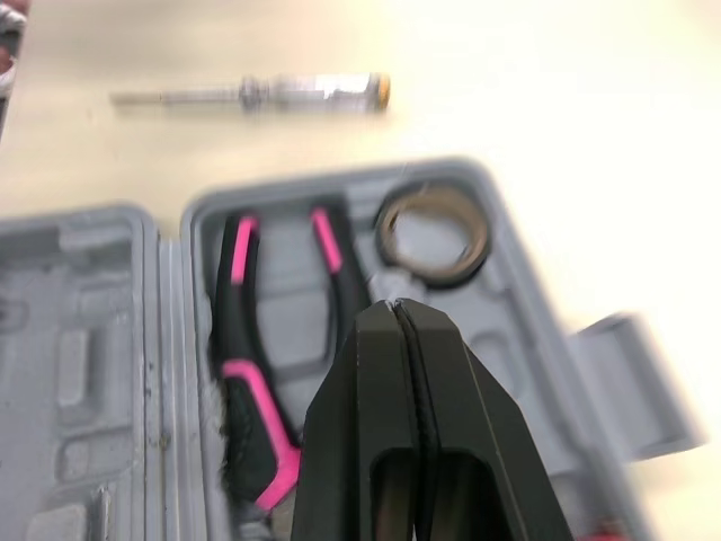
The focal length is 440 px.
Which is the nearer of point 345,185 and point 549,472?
point 549,472

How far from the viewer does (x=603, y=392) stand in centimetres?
13.4

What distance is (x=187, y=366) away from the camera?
0.134 metres

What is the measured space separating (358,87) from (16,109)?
163mm

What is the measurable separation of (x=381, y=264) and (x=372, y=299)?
2.2 centimetres

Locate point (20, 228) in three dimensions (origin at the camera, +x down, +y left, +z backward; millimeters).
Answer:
(-17, 119, -151)

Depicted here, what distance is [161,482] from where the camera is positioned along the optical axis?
0.120 meters

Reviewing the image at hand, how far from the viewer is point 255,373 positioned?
137 mm

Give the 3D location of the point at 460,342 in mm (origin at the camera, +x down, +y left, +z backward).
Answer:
(11, -16, -74)

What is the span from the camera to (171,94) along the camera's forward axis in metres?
0.210

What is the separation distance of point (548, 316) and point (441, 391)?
0.325ft

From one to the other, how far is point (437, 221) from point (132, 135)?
145mm

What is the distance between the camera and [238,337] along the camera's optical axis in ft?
0.463

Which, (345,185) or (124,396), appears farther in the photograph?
(345,185)

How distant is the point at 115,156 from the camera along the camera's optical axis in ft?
0.640

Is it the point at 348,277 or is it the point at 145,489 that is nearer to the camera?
the point at 145,489

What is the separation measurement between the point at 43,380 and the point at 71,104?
0.451 feet

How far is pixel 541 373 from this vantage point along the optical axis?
14.6 cm

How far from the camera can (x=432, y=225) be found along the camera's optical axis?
0.172 meters

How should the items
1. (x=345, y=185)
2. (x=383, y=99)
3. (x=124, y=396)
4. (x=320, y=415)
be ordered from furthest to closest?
1. (x=383, y=99)
2. (x=345, y=185)
3. (x=124, y=396)
4. (x=320, y=415)

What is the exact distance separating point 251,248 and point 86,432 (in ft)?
0.259

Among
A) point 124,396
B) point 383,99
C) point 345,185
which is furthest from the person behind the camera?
point 383,99

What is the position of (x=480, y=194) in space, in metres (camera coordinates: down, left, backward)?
(-0.032, -0.046, -0.172)
